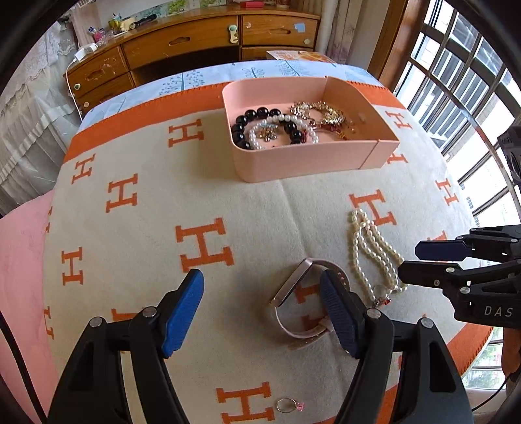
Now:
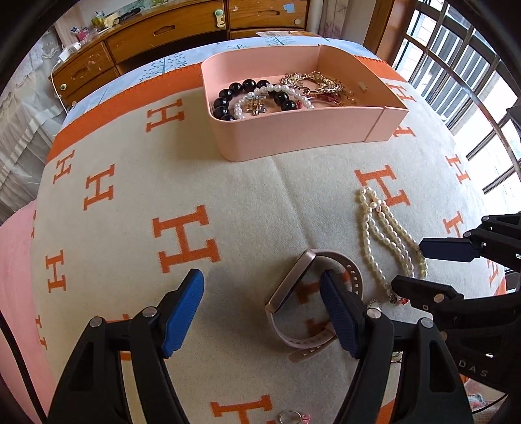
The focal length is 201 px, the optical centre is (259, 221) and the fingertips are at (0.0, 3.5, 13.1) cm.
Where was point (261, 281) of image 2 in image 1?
[266, 282]
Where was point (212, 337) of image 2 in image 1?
[222, 328]
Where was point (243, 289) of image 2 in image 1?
[251, 288]
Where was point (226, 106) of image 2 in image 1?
[242, 131]
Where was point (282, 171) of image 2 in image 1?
[288, 192]
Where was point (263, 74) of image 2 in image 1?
[275, 101]
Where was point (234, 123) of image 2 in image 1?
[251, 153]
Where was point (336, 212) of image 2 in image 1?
[331, 229]
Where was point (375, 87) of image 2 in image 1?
[373, 119]
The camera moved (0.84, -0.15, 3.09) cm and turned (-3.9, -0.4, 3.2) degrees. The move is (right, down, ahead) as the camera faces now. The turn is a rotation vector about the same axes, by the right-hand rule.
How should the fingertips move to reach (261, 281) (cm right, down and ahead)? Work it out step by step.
Match in image 1: (266, 282)
Lens distortion: small
Without the rotation = (266, 282) rotated by (3.9, 0.4, -3.2) degrees = (270, 267)
Parallax in y = 267 − 281 = -14 px
Pixels from centre = 267 − 221 = 46 px
Depth = (focal length × move down − pixels from centre × move ahead) ÷ parallax = (201 × (-0.15) − 46 × 3.09) ÷ (-14) = (-30.15 − 142.14) ÷ (-14) = -172.29 ÷ (-14) = 12.3 cm
Right of the camera = (x − centre x) × depth ÷ focal length = (261 − 259) × 12.3 ÷ 201 = 0.1 cm
Down from the camera = (y − centre y) × depth ÷ focal length = (281 − 221) × 12.3 ÷ 201 = 3.7 cm
From the fingertips = (right, down, depth) − fingertips = (0.1, 3.7, 12.3) − (0.0, 3.5, 13.1) = (0.1, 0.2, -0.8) cm
Between the fingers? yes
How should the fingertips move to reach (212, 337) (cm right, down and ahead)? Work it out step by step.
Match in image 1: (222, 328)
Lens distortion: too large to triangulate
Estimated depth ≈ 11.7 cm
Right of the camera ≈ -3.1 cm
Down from the camera ≈ 7.8 cm
From the fingertips = (right, down, depth) − fingertips = (-3.1, 7.8, 11.7) − (0.0, 3.5, 13.1) = (-3.1, 4.3, -1.4) cm
Between the fingers? no
